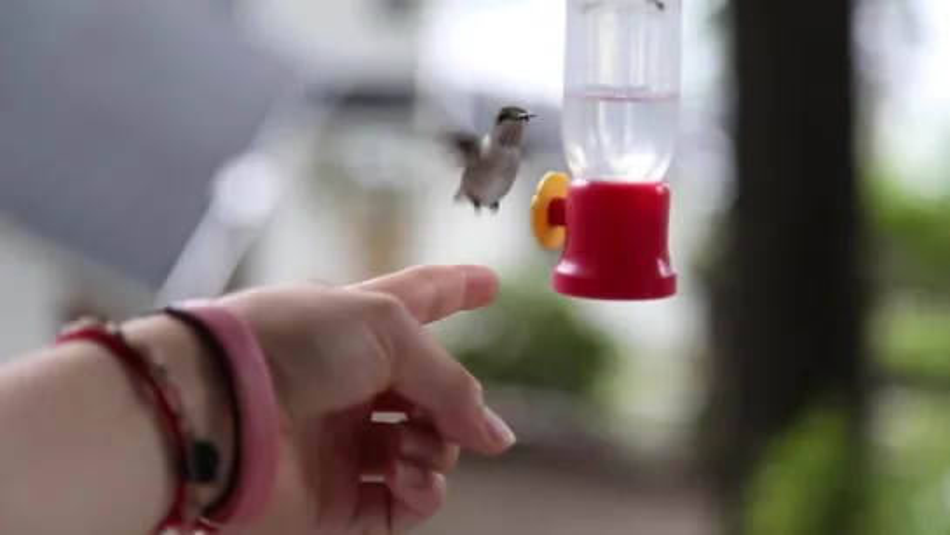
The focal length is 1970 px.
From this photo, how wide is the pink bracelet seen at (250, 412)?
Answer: 12mm
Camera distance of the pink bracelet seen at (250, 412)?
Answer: 554mm
